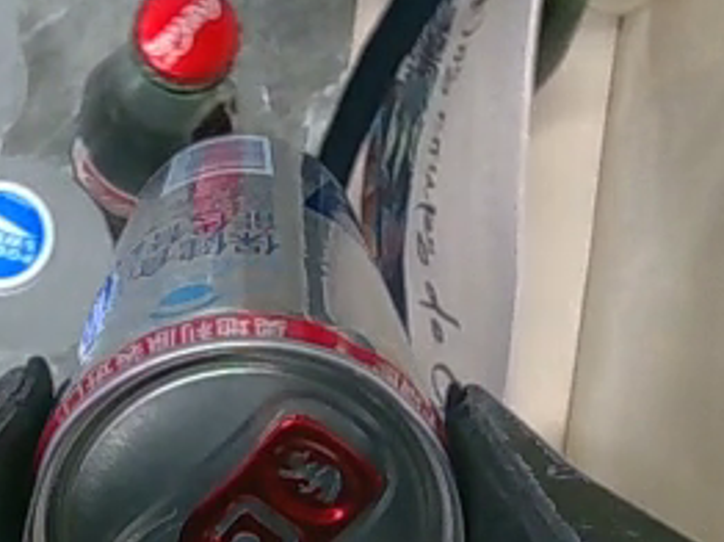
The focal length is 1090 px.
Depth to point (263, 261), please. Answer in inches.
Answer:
5.6 inches.
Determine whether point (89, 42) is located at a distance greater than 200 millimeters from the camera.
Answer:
Yes.
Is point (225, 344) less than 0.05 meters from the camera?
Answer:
No.
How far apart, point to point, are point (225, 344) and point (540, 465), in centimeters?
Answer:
3.5 centimeters.
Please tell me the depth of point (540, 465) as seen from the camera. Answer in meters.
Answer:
0.111 meters.
